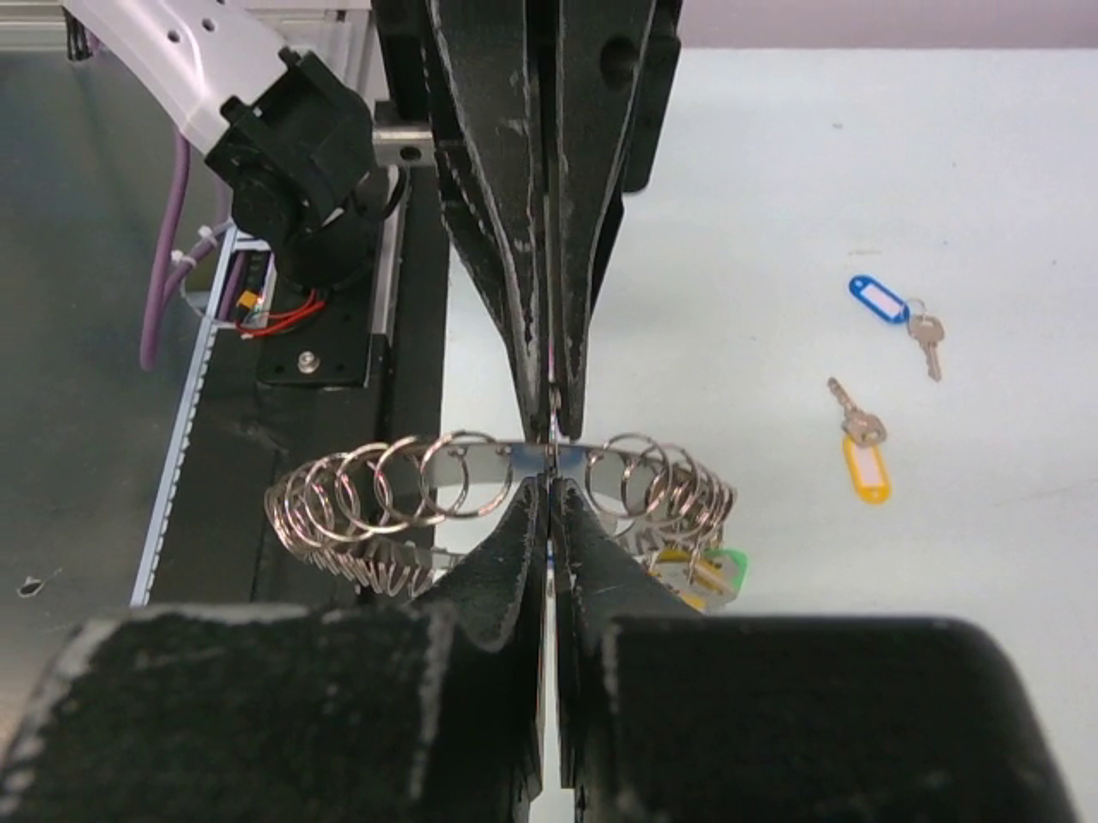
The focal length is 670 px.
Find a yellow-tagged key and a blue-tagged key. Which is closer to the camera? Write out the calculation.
Yellow-tagged key: pixel (858, 450), depth ≈ 42.7 cm
Blue-tagged key: pixel (894, 306), depth ≈ 47.8 cm
Depths: 42.7 < 47.8
Closer to the camera: yellow-tagged key
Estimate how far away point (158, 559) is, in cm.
39.0
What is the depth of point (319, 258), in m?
0.437
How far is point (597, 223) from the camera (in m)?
0.143
